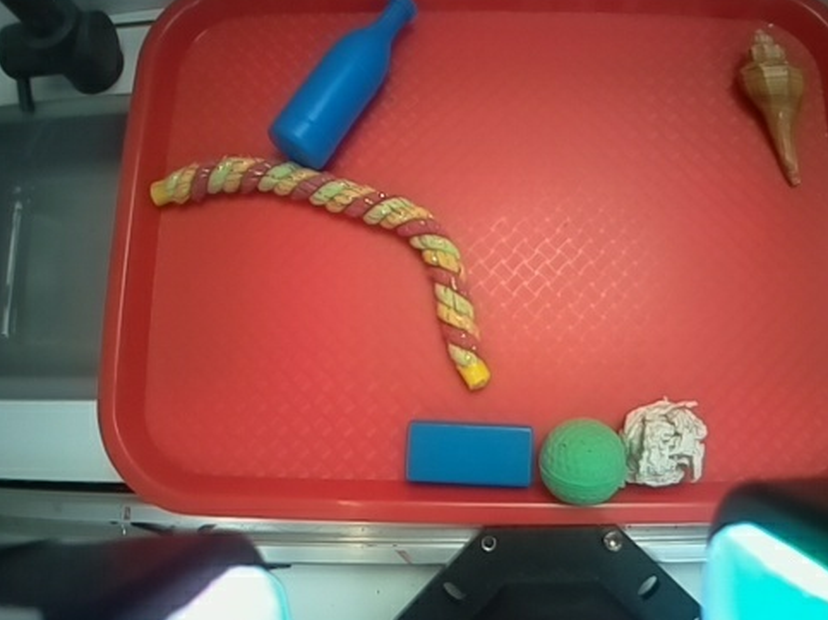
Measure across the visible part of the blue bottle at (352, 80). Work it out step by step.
Real size ≈ 3.5 cm
Endpoints: (322, 59), (375, 96)
Apparent size = √((375 - 322)² + (96 - 59)²) = 65 px
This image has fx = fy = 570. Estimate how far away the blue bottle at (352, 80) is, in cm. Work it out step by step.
Distance = focal length · real size / apparent size = 570 · 3.5 / 65 = 30.7 cm
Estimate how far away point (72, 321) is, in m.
0.329
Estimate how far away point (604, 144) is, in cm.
34.0
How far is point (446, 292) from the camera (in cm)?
31.8
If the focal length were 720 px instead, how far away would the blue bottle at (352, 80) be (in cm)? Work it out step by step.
Distance = focal length · real size / apparent size = 720 · 3.5 / 65 = 38.8 cm
